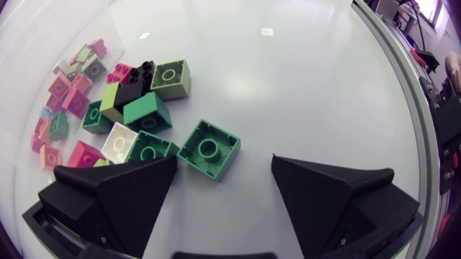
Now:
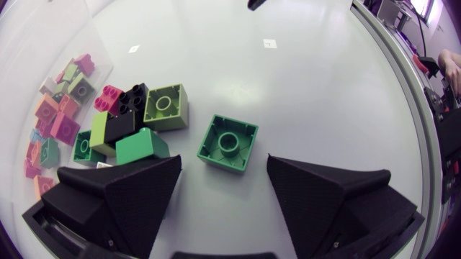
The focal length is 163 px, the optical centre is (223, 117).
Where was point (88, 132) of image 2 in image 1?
[99, 102]
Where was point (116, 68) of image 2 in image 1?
[127, 52]
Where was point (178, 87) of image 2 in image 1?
[182, 62]
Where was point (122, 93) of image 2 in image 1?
[132, 68]
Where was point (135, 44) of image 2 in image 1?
[146, 31]
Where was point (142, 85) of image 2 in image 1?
[151, 62]
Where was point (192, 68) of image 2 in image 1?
[196, 50]
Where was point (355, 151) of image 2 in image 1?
[345, 128]
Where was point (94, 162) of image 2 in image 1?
[102, 129]
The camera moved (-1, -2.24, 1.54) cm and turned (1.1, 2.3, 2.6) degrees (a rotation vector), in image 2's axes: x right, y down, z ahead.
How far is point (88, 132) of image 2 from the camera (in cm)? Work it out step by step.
Match in image 1: (99, 102)
Lens distortion: too large to triangulate
Depth ≈ 12.0 cm
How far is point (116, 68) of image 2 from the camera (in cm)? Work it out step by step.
Match in image 1: (127, 52)
Lens distortion: too large to triangulate
Depth ≈ 19.1 cm
